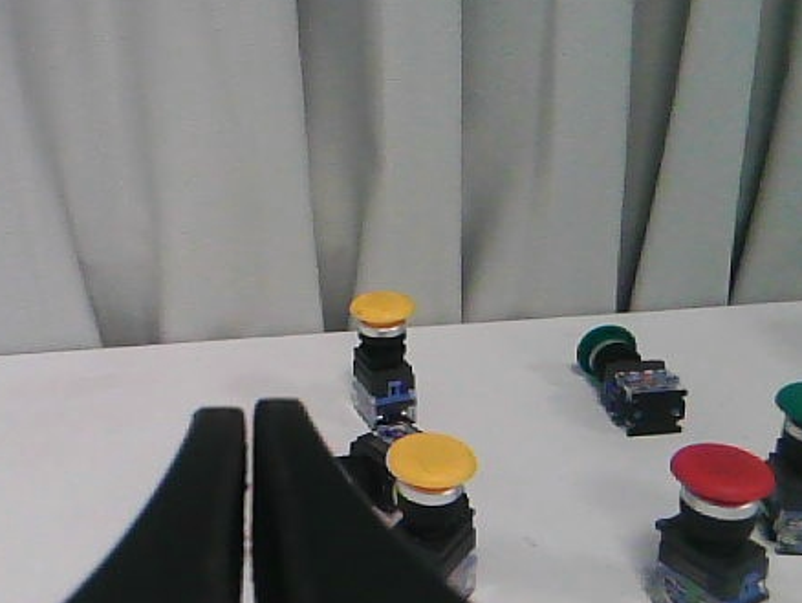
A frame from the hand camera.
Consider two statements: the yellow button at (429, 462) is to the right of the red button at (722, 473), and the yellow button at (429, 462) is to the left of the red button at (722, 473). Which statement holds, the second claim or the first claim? the second claim
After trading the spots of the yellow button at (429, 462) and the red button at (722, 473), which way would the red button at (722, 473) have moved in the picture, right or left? left
